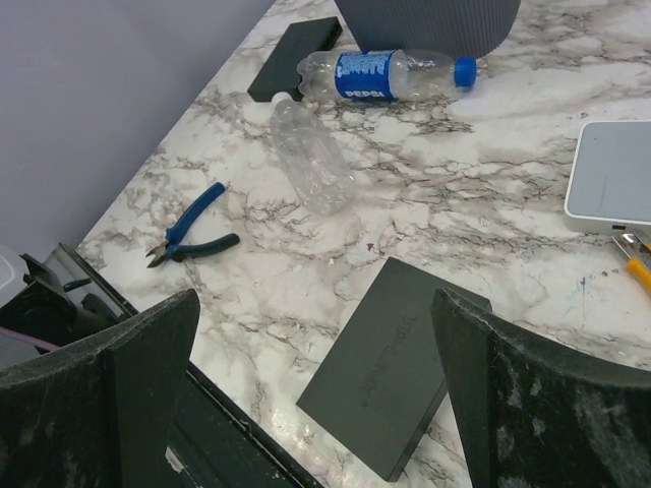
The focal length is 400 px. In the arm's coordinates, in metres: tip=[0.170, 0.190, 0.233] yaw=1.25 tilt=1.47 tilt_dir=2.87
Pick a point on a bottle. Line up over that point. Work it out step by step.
Bottle: at (390, 75)
Spot straight below the gripper: (434, 404)
Error right in the image ≈ 0.010 m (measured parallel to the ground, though from here the point appears left of the landing spot)
Error up in the image ≈ 0.365 m
Image right, in the arm's axes = (cos(yaw), sin(yaw)) = (cos(1.25), sin(1.25)) = (0.315, 0.949)
Image up, in the arm's axes = (-sin(yaw), cos(yaw)) = (-0.949, 0.315)
Move = error right × image right + error up × image up = 0.010 × (0.315, 0.949) + 0.365 × (-0.949, 0.315) = (-0.343, 0.124) m
New position = tip + move = (0.170, 0.190) + (-0.343, 0.124) = (-0.173, 0.314) m
Distance to move = √((-0.343)² + 0.124²) = 0.365 m
Lined up already (within 0.02 m)? 0.365 ≥ 0.02, so no
